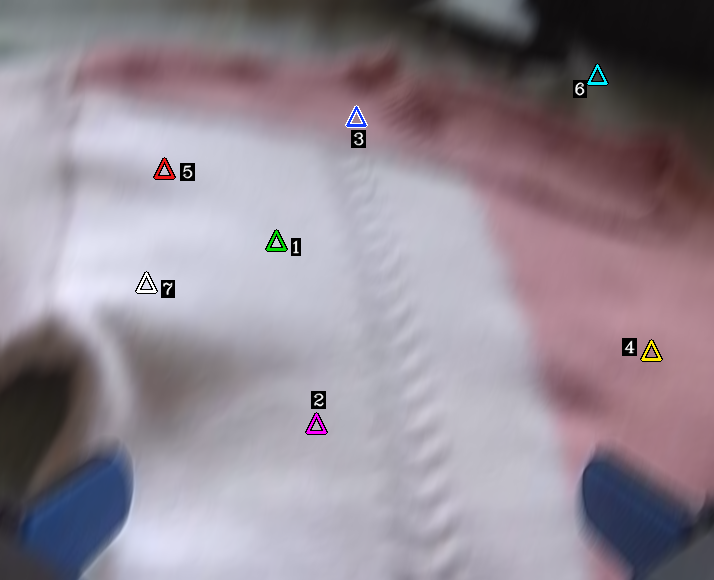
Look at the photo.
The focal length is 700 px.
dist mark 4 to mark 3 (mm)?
163 millimeters.
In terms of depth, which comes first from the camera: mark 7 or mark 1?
Mark 7.
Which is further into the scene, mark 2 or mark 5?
Mark 5.
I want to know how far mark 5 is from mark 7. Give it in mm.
58 millimeters.
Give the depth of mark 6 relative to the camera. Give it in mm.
490 millimeters.
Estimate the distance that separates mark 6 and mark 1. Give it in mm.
364 millimeters.
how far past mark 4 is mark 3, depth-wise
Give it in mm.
40 millimeters.
